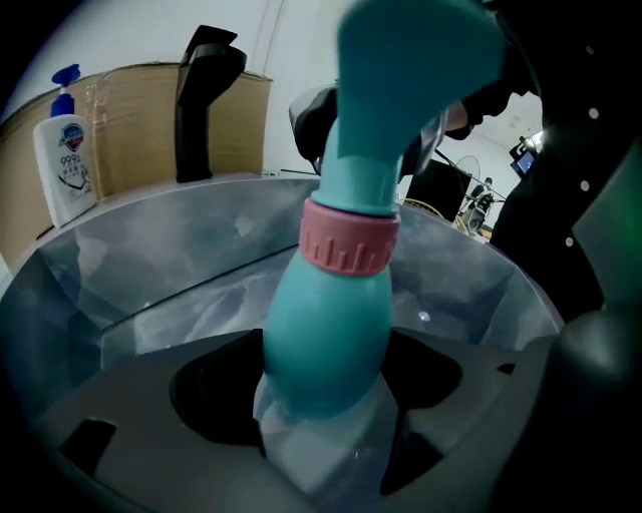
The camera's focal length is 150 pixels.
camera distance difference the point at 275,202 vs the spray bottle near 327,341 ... 0.169 m
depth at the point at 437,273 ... 0.198 m
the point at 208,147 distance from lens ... 0.151 m
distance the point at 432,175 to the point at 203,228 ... 1.268 m
